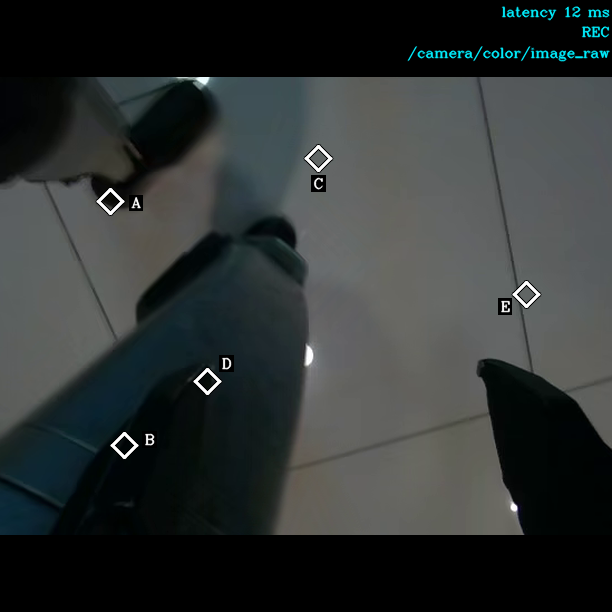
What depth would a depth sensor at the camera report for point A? 22.5 in
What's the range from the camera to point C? 22.4 in
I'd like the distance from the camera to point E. 23.6 in
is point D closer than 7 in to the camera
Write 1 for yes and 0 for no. 1
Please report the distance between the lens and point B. 3.0 in
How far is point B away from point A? 22.1 in
